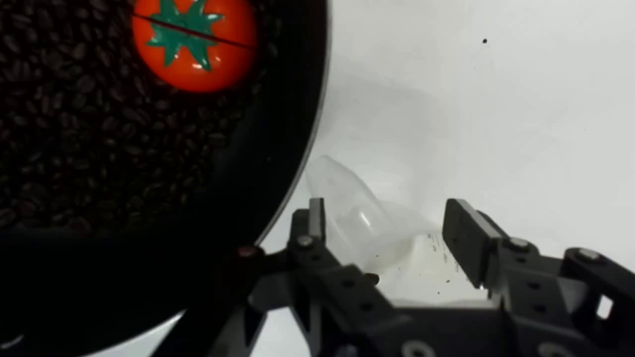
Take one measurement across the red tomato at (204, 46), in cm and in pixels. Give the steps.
Real size ~ 5.8 cm
Edges: (136, 46), (258, 46)
Size in the image = 258 - 136 = 122 px
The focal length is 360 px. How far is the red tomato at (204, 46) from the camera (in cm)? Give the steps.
Depth = focal length * real size / size in the image = 360 * 5.8 / 122 = 17.1 cm
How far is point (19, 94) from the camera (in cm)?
20.2
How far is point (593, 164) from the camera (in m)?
0.278
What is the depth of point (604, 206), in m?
0.292
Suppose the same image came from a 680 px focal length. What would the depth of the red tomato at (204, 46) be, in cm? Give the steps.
Depth = focal length * real size / size in the image = 680 * 5.8 / 122 = 32.3 cm
